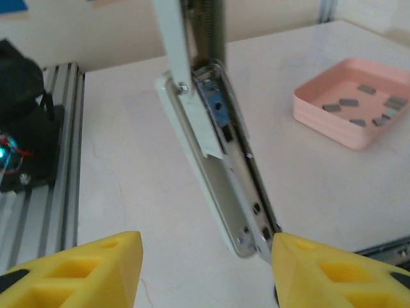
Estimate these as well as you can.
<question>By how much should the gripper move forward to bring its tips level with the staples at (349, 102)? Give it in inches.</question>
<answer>13.4</answer>
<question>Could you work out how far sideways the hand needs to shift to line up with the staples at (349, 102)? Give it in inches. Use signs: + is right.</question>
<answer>9.3</answer>
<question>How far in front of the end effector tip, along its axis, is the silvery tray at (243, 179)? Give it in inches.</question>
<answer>1.9</answer>
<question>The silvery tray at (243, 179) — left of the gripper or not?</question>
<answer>No</answer>
